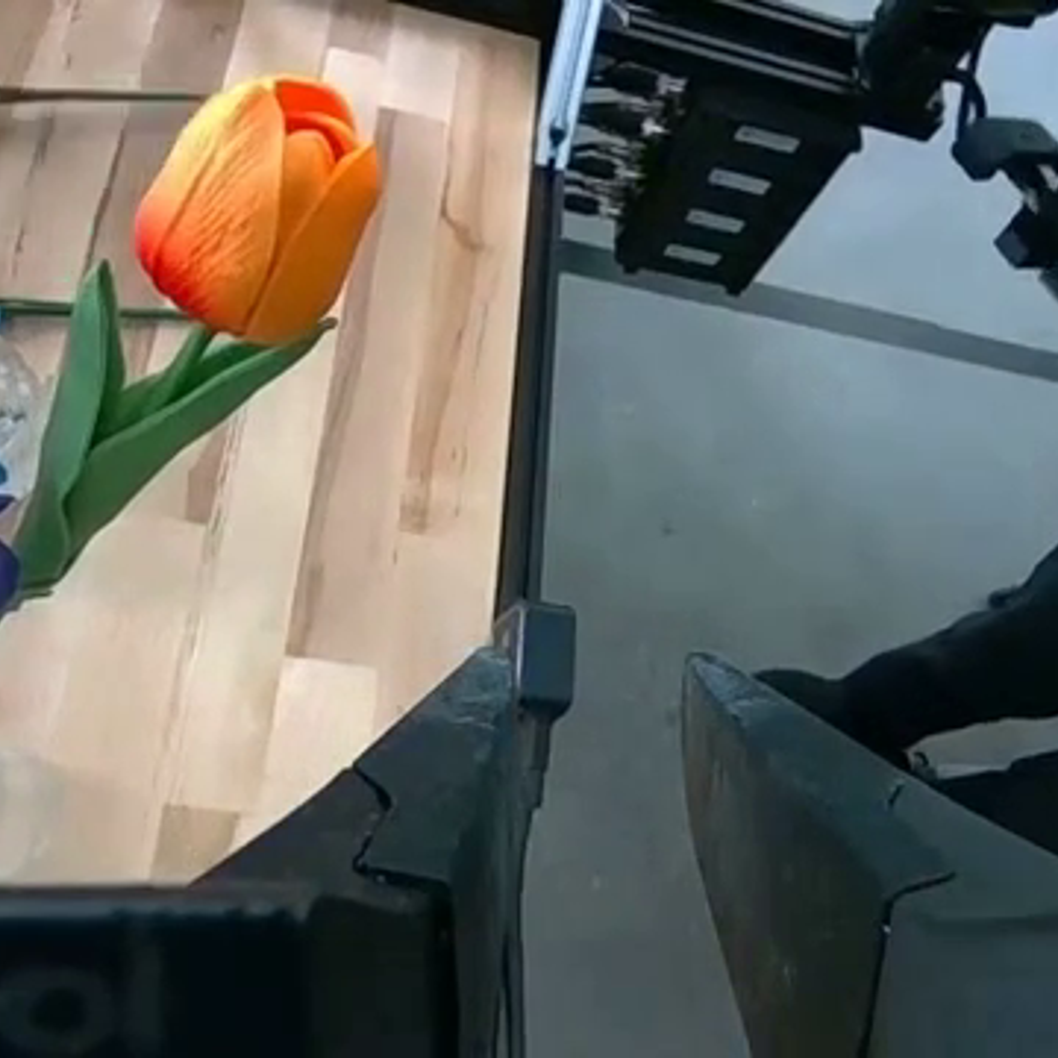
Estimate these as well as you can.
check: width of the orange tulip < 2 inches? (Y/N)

Y

